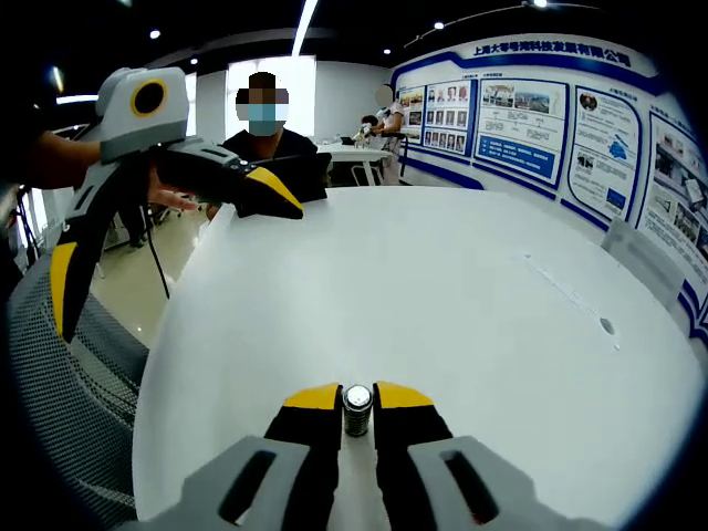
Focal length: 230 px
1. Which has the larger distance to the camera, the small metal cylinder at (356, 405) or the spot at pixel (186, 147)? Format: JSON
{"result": "spot at pixel (186, 147)"}
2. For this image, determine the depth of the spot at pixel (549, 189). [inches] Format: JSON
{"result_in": 58.3}
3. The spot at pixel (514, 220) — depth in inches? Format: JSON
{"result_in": 21.4}
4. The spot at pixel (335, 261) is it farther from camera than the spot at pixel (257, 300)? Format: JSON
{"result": true}
